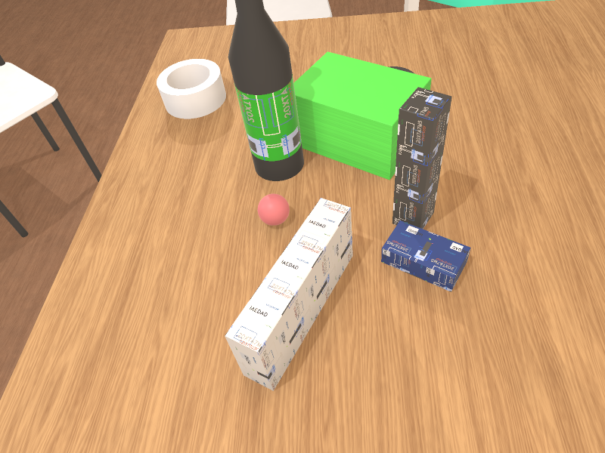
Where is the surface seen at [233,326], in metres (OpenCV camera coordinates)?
(-0.066, 0.095, 0.458)

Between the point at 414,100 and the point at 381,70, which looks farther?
the point at 381,70

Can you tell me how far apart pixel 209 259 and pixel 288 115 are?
0.709 feet

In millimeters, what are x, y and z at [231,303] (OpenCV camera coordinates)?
(-86, 94, 584)

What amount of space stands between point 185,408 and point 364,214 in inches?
12.91

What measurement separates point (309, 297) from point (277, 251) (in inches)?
5.08

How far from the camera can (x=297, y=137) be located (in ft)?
2.23

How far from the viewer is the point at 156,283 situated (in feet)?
2.02

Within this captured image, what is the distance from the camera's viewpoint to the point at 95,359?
0.56 m

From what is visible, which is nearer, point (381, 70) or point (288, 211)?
point (288, 211)

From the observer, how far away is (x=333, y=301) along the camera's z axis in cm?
57.2

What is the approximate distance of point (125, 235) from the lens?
2.214 ft

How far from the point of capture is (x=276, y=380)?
0.51 m

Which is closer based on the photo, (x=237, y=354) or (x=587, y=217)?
(x=237, y=354)

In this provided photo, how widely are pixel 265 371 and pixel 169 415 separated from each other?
0.12 meters

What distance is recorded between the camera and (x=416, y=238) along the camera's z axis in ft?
1.91

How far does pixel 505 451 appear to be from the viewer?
44.9 centimetres
